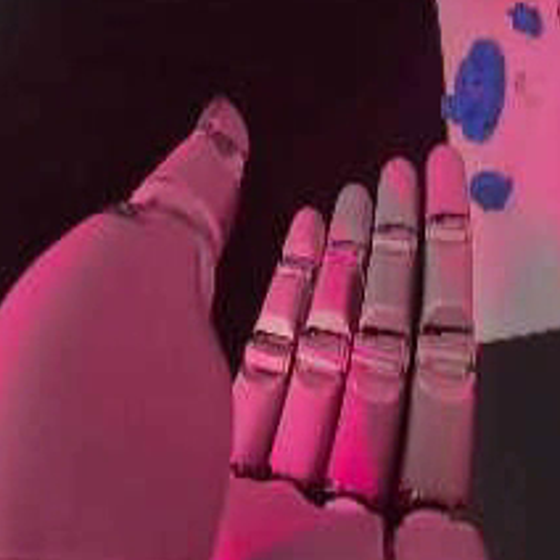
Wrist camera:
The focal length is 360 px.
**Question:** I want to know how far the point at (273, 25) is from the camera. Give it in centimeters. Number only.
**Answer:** 81.4

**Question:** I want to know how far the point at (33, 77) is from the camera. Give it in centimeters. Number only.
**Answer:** 80.5

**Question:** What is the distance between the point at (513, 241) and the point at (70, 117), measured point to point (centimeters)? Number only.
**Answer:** 94.3

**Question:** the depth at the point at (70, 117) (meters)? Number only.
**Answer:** 0.774

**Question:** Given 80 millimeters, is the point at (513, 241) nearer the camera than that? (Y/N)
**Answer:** N

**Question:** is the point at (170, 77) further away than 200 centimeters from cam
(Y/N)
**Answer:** N

